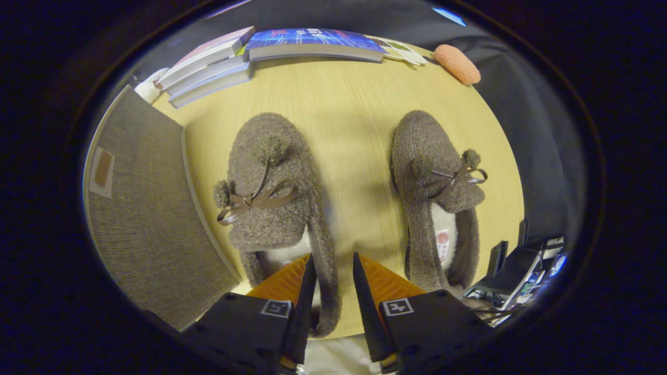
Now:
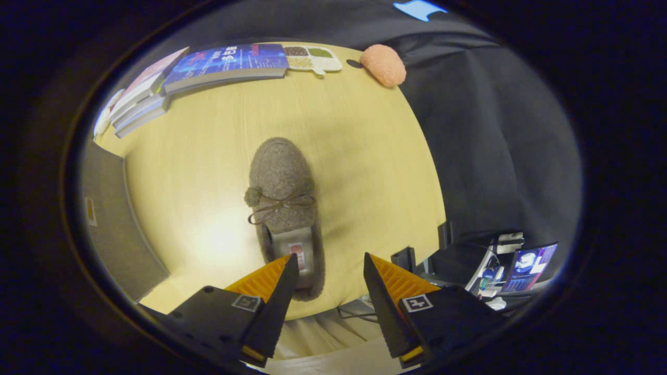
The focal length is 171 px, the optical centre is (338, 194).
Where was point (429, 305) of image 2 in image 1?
on the gripper
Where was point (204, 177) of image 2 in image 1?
[322, 149]
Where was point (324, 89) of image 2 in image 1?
[419, 80]
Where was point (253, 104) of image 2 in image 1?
[364, 82]
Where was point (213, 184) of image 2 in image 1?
[337, 158]
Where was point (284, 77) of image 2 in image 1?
[381, 63]
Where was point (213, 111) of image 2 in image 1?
[317, 82]
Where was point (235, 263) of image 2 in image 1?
hidden
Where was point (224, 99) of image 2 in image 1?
[326, 73]
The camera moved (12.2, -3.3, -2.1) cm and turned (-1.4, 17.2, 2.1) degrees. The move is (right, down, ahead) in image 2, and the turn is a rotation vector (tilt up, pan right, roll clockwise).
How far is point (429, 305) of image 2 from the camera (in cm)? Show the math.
Match in image 1: it moves with the camera, so can't triangulate
Depth ≈ 5.8 cm
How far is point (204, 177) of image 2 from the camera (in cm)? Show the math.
Match in image 1: (322, 149)
Lens distortion: too large to triangulate
Depth ≈ 19.3 cm
